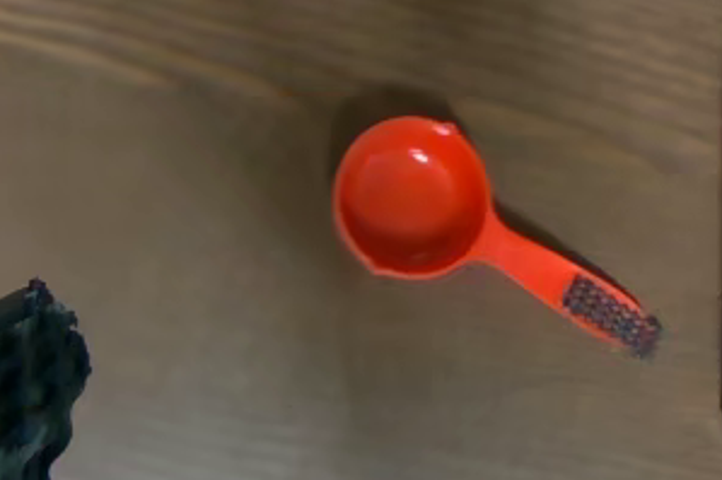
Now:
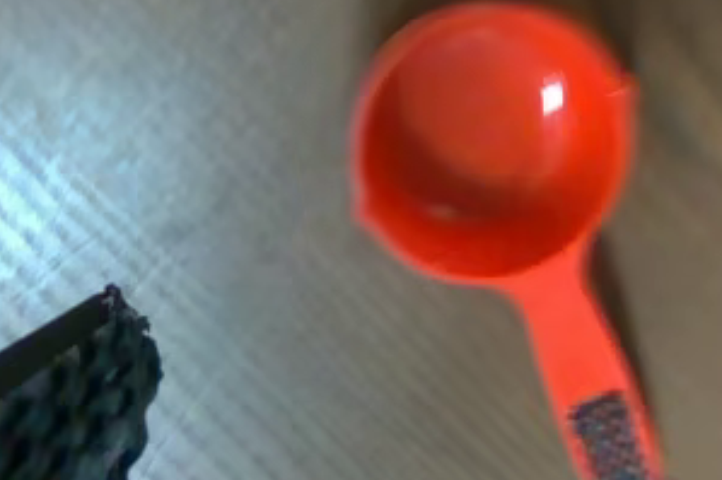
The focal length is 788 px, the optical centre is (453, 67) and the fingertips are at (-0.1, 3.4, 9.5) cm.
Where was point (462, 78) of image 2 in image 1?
[381, 187]
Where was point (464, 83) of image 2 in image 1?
[384, 188]
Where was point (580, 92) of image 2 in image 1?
[433, 147]
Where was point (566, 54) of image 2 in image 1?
[411, 134]
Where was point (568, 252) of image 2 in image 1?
[488, 221]
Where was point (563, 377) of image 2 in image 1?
[541, 287]
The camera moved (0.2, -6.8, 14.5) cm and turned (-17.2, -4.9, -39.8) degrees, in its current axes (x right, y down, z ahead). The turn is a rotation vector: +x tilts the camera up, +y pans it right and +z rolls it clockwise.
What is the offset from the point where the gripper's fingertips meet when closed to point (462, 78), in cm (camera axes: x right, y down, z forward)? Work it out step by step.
In image 1: (381, 187)
Lens distortion: small
Without the rotation = (381, 187) rotated by (17.2, 4.9, 39.8) degrees = (463, -84)
Parallax in y = -84 - 78 = -162 px
Pixels from centre = -84 - 67 = -151 px
Depth = (focal length * move down - pixels from centre * move ahead) / parallax = (788 * (-6.8) - (-151) * 14.5) / (-162) = (-5358.4 - (-2189.5)) / (-162) = -3168.9 / (-162) = 19.6 cm
Right of the camera = (x - centre x) * depth / focal length = (462 - 453) * 19.6 / 788 = 0.2 cm
Down from the camera = (y - centre y) * depth / focal length = (78 - 67) * 19.6 / 788 = 0.3 cm
From the fingertips = (right, down, depth) - fingertips = (0.2, 0.3, 19.6) - (-0.1, 3.4, 9.5) = (0.3, -3.1, 10.1) cm
If I closed now, would that point be between the fingertips? no
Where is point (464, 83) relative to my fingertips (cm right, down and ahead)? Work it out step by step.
In image 1: (384, 188)
Lens distortion: small
Without the rotation = (384, 188) rotated by (17.2, 4.9, 39.8) degrees = (465, -82)
Parallax in y = -82 - 83 = -165 px
Pixels from centre = -82 - 67 = -149 px
Depth = (focal length * move down - pixels from centre * move ahead) / parallax = (788 * (-6.8) - (-149) * 14.5) / (-165) = (-5358.4 - (-2160.5)) / (-165) = -3197.9 / (-165) = 19.4 cm
Right of the camera = (x - centre x) * depth / focal length = (464 - 453) * 19.4 / 788 = 0.3 cm
Down from the camera = (y - centre y) * depth / focal length = (83 - 67) * 19.4 / 788 = 0.4 cm
From the fingertips = (right, down, depth) - fingertips = (0.3, 0.4, 19.4) - (-0.1, 3.4, 9.5) = (0.4, -3.0, 9.9) cm
If I closed now, would that point be between the fingertips? no
